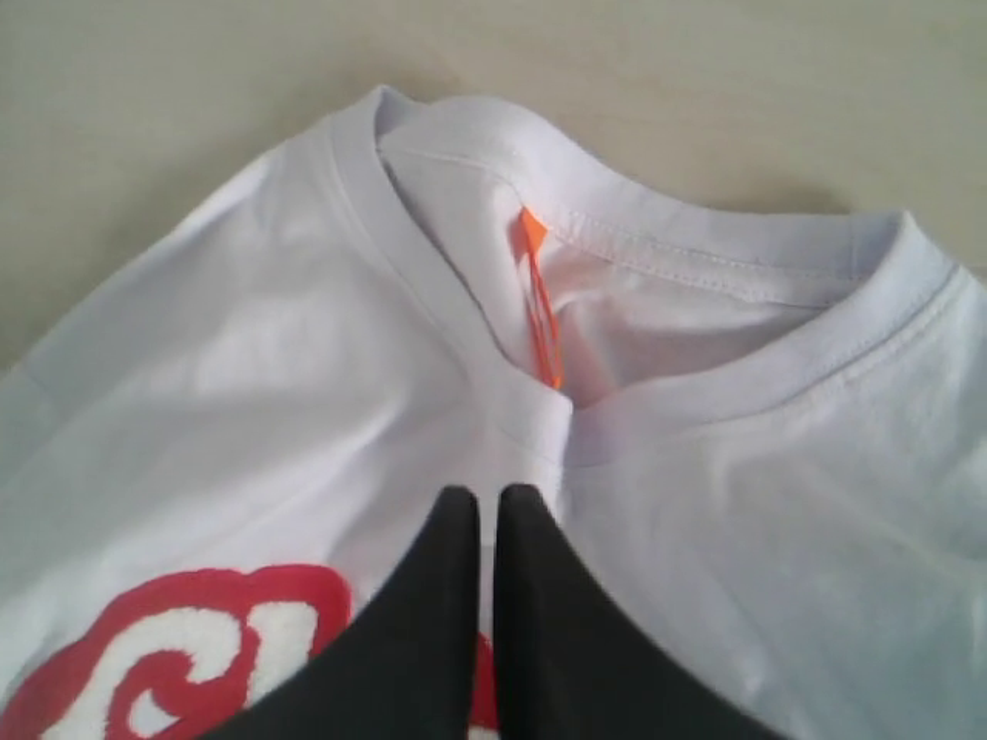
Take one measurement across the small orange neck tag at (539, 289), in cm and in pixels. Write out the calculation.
Actual size: about 5.2 cm
Edges: (530, 212), (551, 385)
Apparent size = sqrt((551 - 530)^2 + (385 - 212)^2) = 174 px
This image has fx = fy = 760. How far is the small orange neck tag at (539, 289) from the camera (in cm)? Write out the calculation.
Depth = focal length * actual size / apparent size = 760 * 5.2 / 174 = 22.7 cm
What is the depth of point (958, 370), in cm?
19.6
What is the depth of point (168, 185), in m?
0.263
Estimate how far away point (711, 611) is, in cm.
21.0
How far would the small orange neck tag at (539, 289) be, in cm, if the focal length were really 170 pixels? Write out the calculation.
Depth = focal length * actual size / apparent size = 170 * 5.2 / 174 = 5.1 cm
